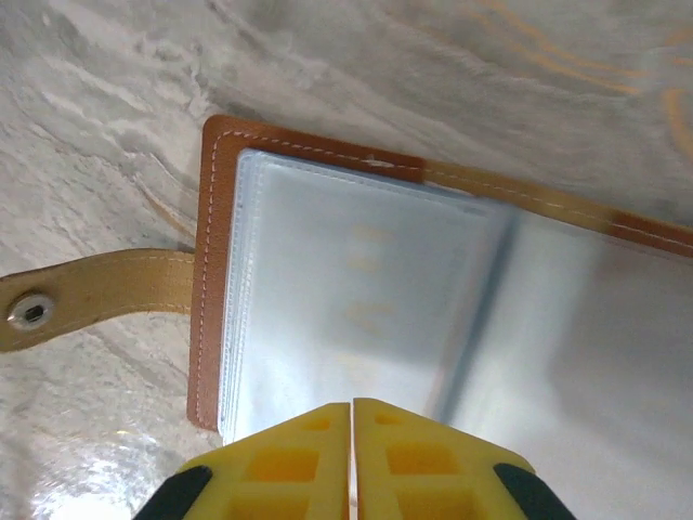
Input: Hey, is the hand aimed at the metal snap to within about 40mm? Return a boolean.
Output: False
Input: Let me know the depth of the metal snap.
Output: 109mm.
